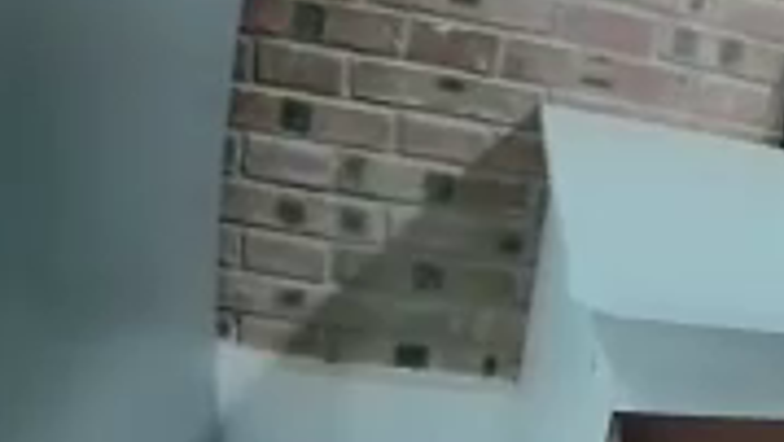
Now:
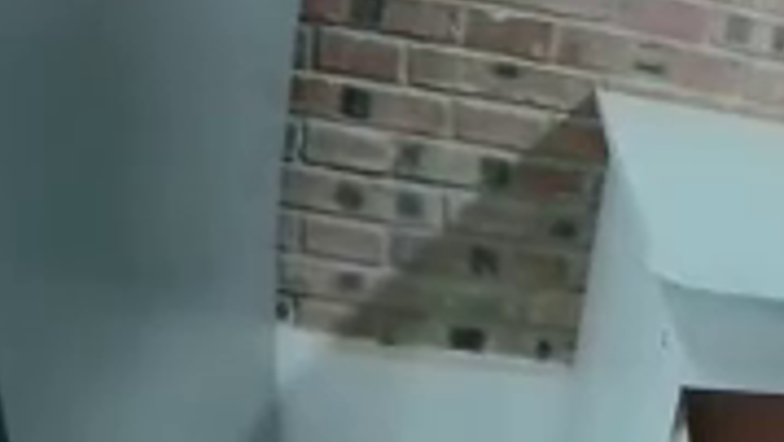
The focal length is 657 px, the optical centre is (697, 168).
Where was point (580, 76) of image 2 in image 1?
[525, 90]
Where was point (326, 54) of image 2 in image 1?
[267, 66]
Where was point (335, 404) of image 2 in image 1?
[276, 424]
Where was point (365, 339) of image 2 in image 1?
[309, 356]
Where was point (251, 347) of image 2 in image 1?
[191, 367]
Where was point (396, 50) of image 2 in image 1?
[338, 62]
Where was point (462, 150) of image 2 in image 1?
[404, 165]
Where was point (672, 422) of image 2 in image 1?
out of view
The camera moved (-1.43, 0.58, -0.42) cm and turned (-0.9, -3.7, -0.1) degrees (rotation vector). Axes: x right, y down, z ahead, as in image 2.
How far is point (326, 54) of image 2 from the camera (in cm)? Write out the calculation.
In image 1: (267, 66)
Lens distortion: too large to triangulate
Depth by eye ≈ 74.7 cm
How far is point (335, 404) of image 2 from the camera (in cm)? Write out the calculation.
In image 1: (276, 424)
Lens distortion: too large to triangulate
Depth by eye ≈ 84.0 cm
